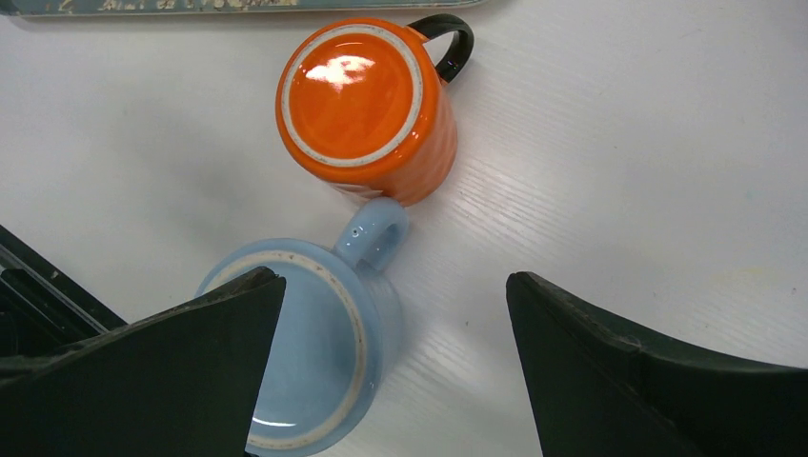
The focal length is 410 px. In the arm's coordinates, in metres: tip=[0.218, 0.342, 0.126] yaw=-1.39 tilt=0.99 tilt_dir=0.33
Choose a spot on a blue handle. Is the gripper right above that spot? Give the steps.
Blue handle: pixel (372, 237)
Going straight down, the gripper lands at: (436, 272)
Error right in the picture ≈ -0.023 m
Error up in the picture ≈ 0.017 m
Picture right, in the arm's axes = (cos(yaw), sin(yaw)) = (cos(-1.39), sin(-1.39)) = (0.180, -0.984)
Picture up, in the arm's axes = (-sin(yaw), cos(yaw)) = (0.984, 0.180)
Move = error right × picture right + error up × picture up = -0.023 × (0.180, -0.984) + 0.017 × (0.984, 0.180) = (0.013, 0.026) m
Target = tip + move = (0.218, 0.342) + (0.013, 0.026) = (0.231, 0.368) m
Distance to move = √(0.013² + 0.026²) = 0.029 m
Lined up (within 0.02 m)? 0.029 ≥ 0.02, so no
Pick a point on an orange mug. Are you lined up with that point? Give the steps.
Orange mug: pixel (363, 109)
Going straight down, the gripper lands at: (436, 272)
Error right in the picture ≈ -0.024 m
Error up in the picture ≈ 0.076 m
Picture right, in the arm's axes = (cos(yaw), sin(yaw)) = (cos(-1.39), sin(-1.39)) = (0.180, -0.984)
Picture up, in the arm's axes = (-sin(yaw), cos(yaw)) = (0.984, 0.180)
Move = error right × picture right + error up × picture up = -0.024 × (0.180, -0.984) + 0.076 × (0.984, 0.180) = (0.070, 0.037) m
Target = tip + move = (0.218, 0.342) + (0.070, 0.037) = (0.288, 0.379) m
Distance to move = √(0.070² + 0.037²) = 0.079 m
Lined up (within 0.02 m)? 0.079 ≥ 0.02, so no
